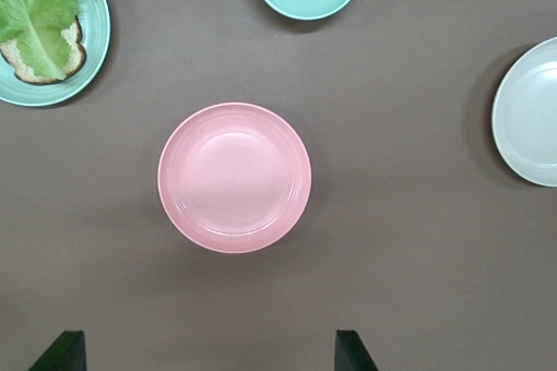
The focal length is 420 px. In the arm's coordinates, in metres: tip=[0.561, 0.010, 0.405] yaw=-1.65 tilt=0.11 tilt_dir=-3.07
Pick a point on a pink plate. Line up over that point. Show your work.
Pink plate: pixel (233, 175)
Going straight down, the gripper lands at: (225, 168)
Error right in the picture ≈ 0.011 m
Error up in the picture ≈ -0.009 m
Picture right, in the arm's axes = (cos(yaw), sin(yaw)) = (cos(-1.65), sin(-1.65)) = (-0.079, -0.997)
Picture up, in the arm's axes = (-sin(yaw), cos(yaw)) = (0.997, -0.079)
Move = error right × picture right + error up × picture up = 0.011 × (-0.079, -0.997) + (-0.009) × (0.997, -0.079) = (-0.010, -0.010) m
Target = tip + move = (0.561, 0.010) + (-0.010, -0.010) = (0.551, 0.000) m
Distance to move = √((-0.010)² + (-0.010)²) = 0.014 m
Lined up to begin with (within 0.02 m)? 0.014 < 0.02, so yes
